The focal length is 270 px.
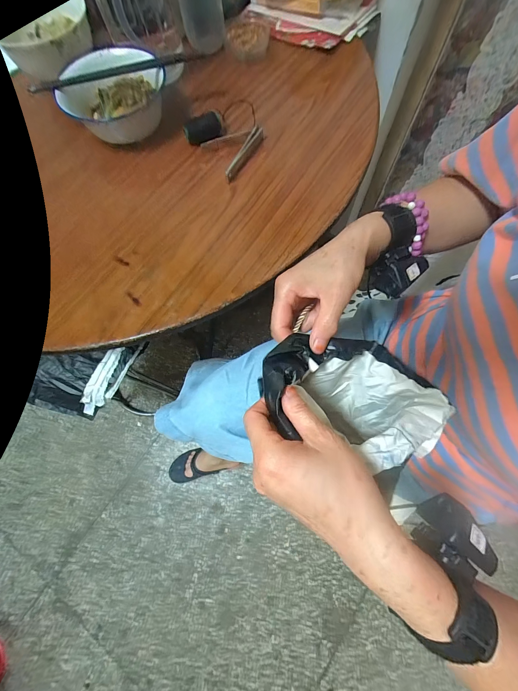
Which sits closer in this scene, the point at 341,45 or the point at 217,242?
the point at 217,242

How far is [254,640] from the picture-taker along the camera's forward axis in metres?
0.82

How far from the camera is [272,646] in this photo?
0.82 m

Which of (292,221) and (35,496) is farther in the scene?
(35,496)

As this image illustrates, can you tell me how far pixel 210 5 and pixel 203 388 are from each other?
61.3 cm

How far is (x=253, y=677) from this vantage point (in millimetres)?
793

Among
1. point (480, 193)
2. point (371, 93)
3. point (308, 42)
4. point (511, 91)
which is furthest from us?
point (511, 91)

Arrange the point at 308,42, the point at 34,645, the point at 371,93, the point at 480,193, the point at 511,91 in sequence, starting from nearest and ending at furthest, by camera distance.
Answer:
the point at 480,193 → the point at 371,93 → the point at 308,42 → the point at 511,91 → the point at 34,645

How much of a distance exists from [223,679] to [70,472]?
799mm

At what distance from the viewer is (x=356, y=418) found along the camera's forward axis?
34.0 centimetres

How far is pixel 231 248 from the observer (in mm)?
354

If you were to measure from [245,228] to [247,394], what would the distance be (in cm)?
23.4

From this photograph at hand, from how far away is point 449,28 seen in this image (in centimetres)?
53.8

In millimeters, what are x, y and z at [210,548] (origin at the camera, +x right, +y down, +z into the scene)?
(-162, 670, 902)

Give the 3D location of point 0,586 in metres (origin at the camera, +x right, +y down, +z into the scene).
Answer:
(-0.835, 0.776, 0.880)

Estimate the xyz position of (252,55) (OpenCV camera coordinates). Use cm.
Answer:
(-1.0, -48.7, 45.9)

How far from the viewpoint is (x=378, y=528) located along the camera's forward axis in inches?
7.17

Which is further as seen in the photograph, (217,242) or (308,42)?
(308,42)

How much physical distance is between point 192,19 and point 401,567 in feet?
2.47

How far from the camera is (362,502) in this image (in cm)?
18.5

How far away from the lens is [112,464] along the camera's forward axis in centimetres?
99.9

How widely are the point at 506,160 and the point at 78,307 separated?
0.48 meters

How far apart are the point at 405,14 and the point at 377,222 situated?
661 mm
